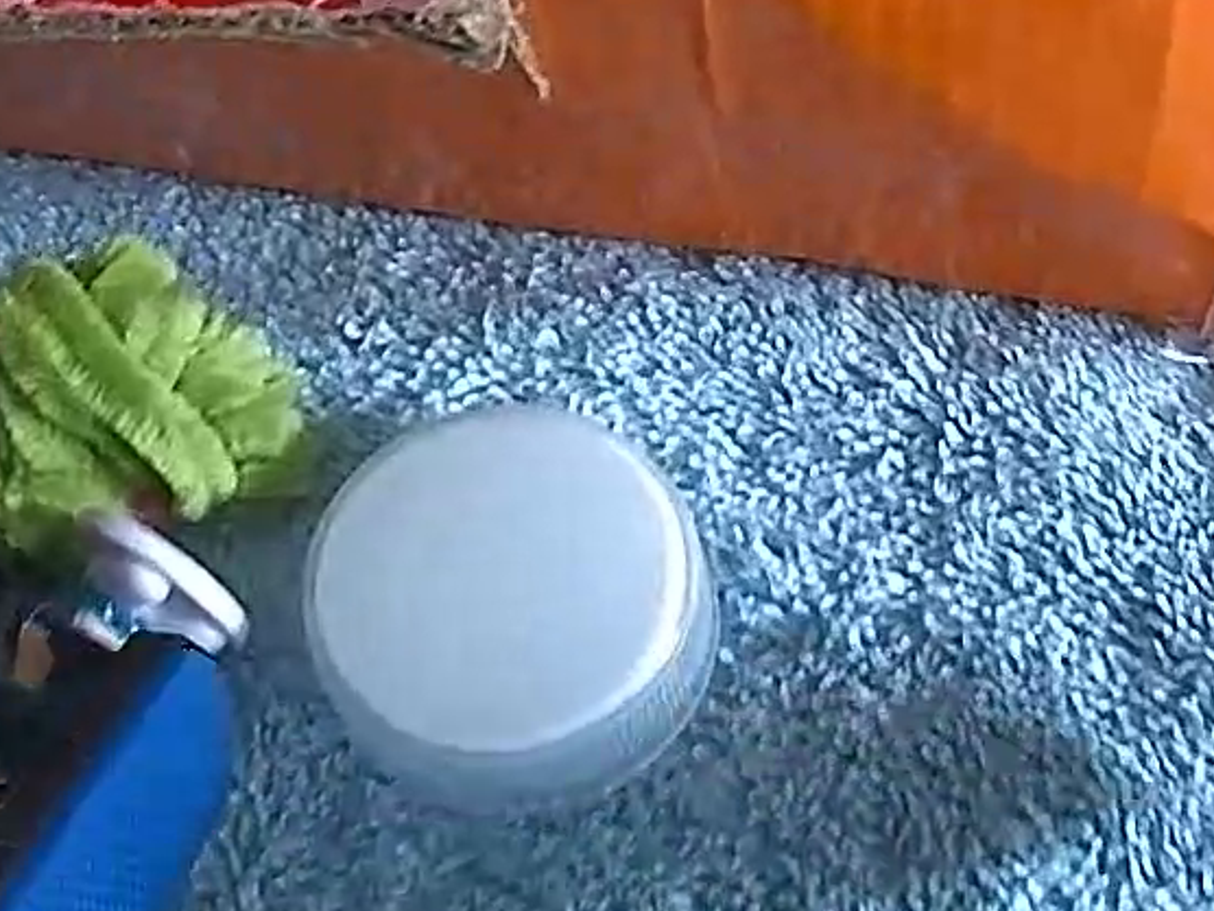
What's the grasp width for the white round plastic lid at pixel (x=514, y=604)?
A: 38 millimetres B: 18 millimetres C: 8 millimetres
A
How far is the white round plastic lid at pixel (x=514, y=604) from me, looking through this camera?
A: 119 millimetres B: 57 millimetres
A
